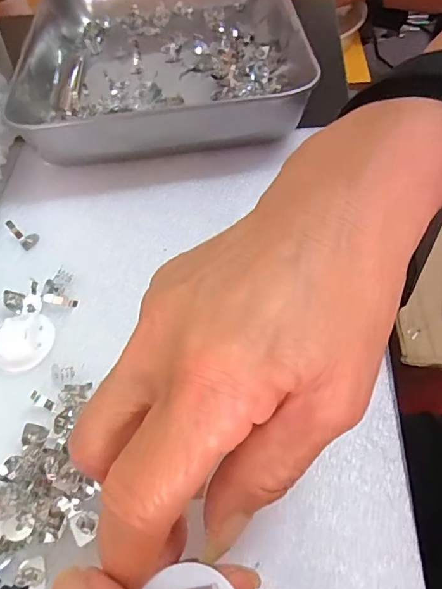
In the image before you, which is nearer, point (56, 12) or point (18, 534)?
point (18, 534)

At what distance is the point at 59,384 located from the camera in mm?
230

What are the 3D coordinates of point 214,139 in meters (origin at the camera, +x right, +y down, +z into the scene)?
(-0.004, -0.099, 0.295)

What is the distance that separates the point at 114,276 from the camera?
268mm

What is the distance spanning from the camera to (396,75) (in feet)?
0.54

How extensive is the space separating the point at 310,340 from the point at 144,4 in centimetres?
43.8

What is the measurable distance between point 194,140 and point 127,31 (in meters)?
0.21

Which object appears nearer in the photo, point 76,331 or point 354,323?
point 354,323

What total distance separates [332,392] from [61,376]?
0.15 metres

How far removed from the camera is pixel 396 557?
184mm

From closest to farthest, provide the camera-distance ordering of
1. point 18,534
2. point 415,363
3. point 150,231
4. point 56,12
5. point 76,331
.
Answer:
point 18,534, point 76,331, point 150,231, point 56,12, point 415,363

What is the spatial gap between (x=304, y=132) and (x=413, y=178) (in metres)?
0.19

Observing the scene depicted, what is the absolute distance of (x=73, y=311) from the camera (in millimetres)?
256

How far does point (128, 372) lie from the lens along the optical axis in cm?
13.7

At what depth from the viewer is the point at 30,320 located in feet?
0.81

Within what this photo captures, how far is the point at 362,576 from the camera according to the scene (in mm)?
183

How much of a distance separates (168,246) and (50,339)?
0.08 m

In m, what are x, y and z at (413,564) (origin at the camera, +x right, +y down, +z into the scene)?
(0.071, 0.100, 0.183)

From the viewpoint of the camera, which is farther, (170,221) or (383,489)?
(170,221)

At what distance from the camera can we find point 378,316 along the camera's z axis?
0.448 feet

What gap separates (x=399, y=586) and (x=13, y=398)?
7.16 inches

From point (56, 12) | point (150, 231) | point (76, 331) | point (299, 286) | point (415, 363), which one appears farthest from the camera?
point (415, 363)

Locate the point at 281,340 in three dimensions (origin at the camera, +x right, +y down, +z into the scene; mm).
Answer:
(15, 11, 121)
